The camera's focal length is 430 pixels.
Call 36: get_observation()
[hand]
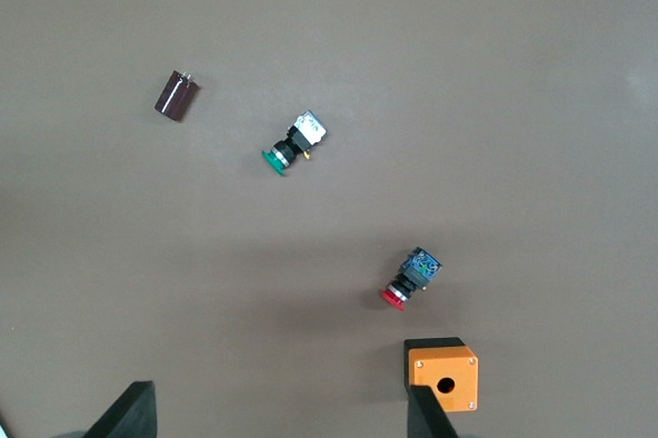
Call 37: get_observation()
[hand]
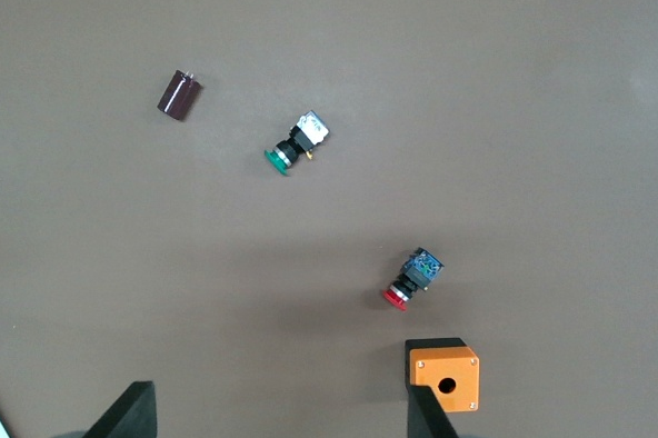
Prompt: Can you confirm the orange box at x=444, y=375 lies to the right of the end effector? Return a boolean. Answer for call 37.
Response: True

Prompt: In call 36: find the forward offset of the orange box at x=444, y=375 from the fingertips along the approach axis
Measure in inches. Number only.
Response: 13.3

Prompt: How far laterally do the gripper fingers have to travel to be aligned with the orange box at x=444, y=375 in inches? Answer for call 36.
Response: 6.7 right

